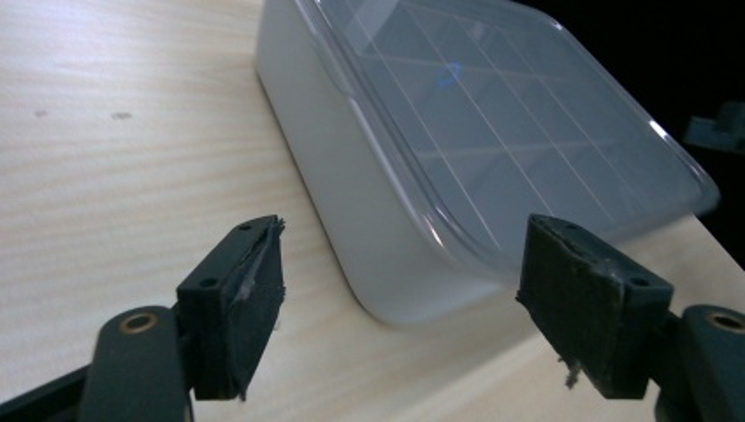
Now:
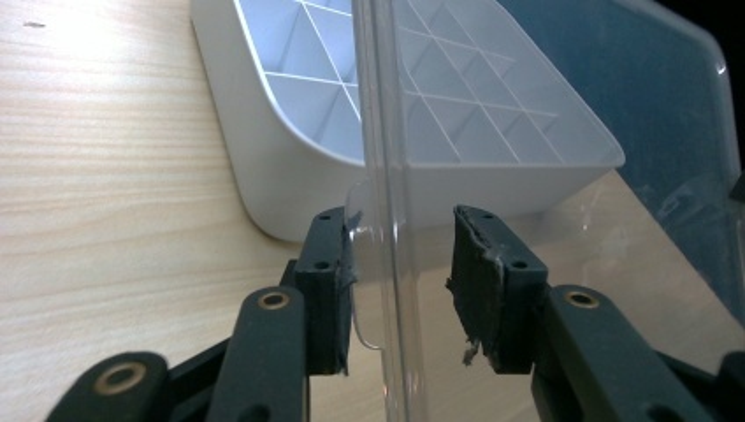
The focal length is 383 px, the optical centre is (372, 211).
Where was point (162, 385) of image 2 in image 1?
on the gripper
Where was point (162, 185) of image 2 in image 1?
hidden
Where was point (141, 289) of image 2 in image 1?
[281, 405]
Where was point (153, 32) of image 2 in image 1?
[226, 100]
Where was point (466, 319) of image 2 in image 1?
on the gripper
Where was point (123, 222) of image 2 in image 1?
hidden
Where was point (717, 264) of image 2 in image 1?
out of view
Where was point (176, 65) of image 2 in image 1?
[255, 136]
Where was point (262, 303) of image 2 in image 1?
on the gripper
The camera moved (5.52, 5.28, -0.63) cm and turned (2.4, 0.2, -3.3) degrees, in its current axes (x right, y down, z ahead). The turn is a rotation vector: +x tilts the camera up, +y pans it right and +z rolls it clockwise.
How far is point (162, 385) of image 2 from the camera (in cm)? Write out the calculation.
Same point in image 1: it moves with the camera, so can't triangulate
Depth by eye ≈ 5.5 cm
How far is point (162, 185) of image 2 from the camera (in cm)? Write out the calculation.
Same point in image 1: hidden, so can't triangulate
Depth by eye ≈ 19.4 cm
